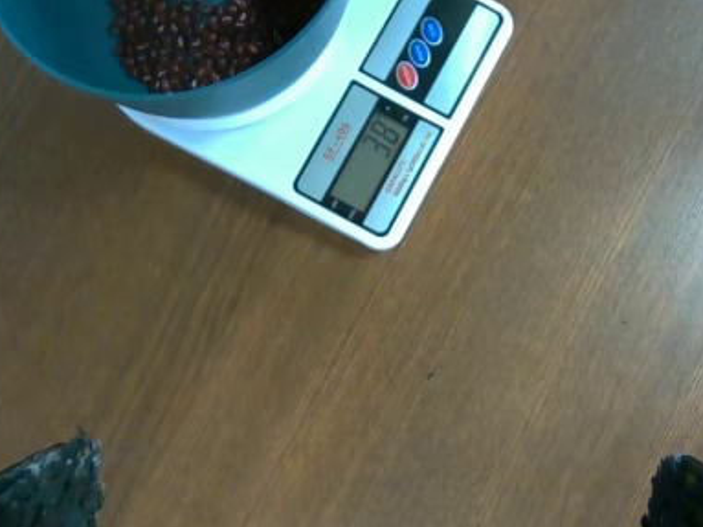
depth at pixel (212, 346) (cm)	32.6
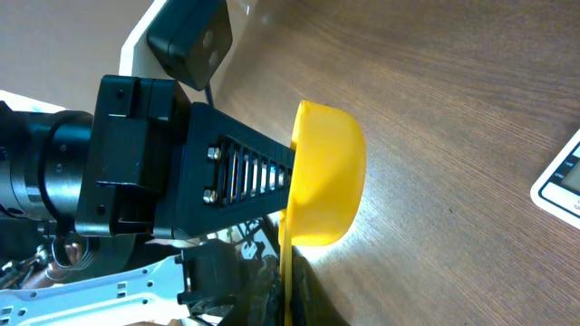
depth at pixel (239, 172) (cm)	14.2
